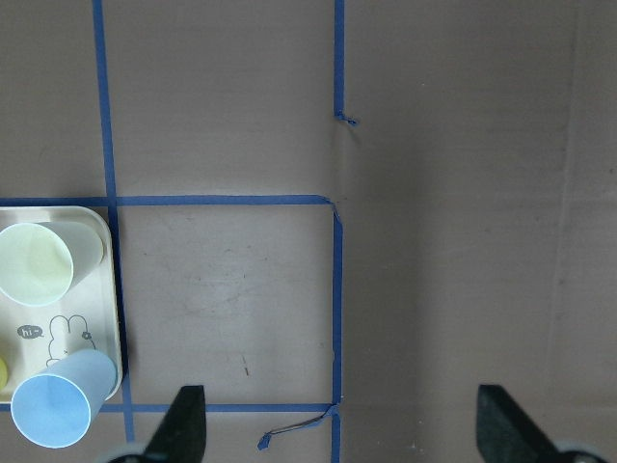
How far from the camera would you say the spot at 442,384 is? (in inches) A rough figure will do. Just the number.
20
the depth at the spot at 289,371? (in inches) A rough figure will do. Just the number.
20
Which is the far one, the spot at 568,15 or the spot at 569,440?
spot at 569,440
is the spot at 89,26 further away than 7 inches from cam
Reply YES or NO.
YES
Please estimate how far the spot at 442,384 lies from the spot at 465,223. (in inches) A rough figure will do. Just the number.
7
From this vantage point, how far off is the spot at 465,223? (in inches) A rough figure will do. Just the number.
19
